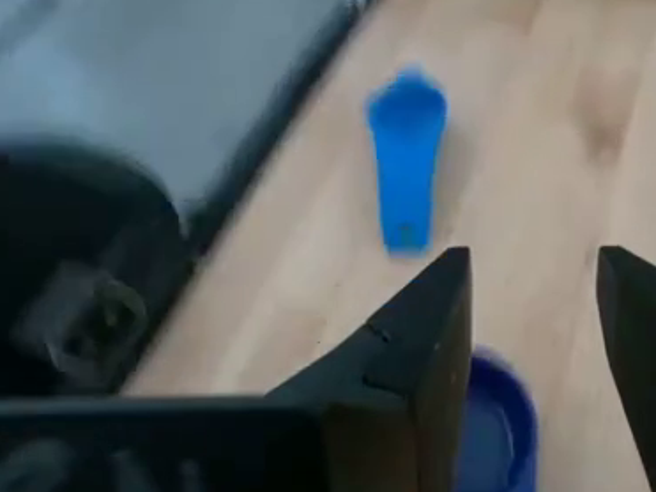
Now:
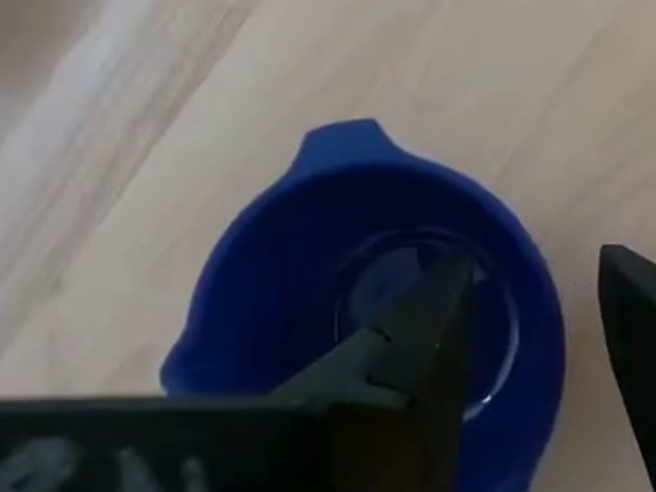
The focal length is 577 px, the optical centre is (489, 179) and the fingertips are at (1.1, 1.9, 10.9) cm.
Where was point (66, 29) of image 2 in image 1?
[216, 345]
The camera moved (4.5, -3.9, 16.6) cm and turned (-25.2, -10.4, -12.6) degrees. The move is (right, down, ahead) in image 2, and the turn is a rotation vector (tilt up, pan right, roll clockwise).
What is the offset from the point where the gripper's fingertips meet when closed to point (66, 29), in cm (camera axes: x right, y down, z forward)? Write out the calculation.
In image 1: (216, 345)
Lens distortion: small
Without the rotation = (216, 345) rotated by (25.2, 10.4, 12.6) degrees = (337, 37)
Parallax in x = 337 - 66 = 271 px
Pixels from centre = 337 - 489 = -152 px
Depth = (focal length * move right - pixels from centre * move ahead) / parallax = (577 * 4.5 - (-152) * 16.6) / 271 = (2596.5 - (-2523.2)) / 271 = 5119.7 / 271 = 18.9 cm
Right of the camera ≈ -14.1 cm
Down from the camera ≈ -5.0 cm
From the fingertips = (right, down, depth) - fingertips = (-14.1, -5.0, 18.9) - (1.1, 1.9, 10.9) = (-15.2, -6.9, 8.0) cm
Between the fingers? no
